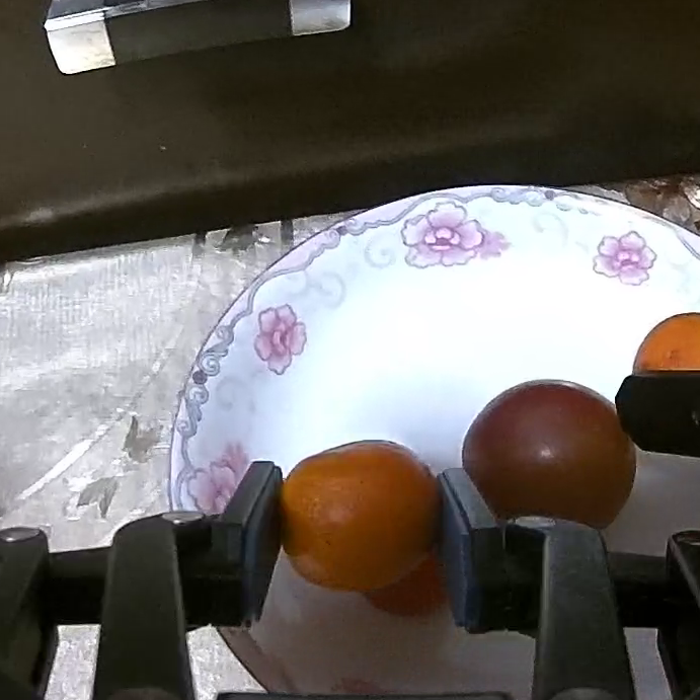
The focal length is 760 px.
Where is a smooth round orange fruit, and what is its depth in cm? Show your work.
Location: (358, 508)
Opposite edges: (359, 442), (359, 591)
Size in the image = 591 - 442 = 149 px
Physical size: about 2.8 cm
Depth = focal length * physical size / size in the image = 760 * 2.8 / 149 = 14.3 cm
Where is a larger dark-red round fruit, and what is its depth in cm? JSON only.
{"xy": [549, 448], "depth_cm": 15.8}
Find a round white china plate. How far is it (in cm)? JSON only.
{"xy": [419, 306], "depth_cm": 23.1}
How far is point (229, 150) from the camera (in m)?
0.255
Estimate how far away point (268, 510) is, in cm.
12.7
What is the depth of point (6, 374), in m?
0.230
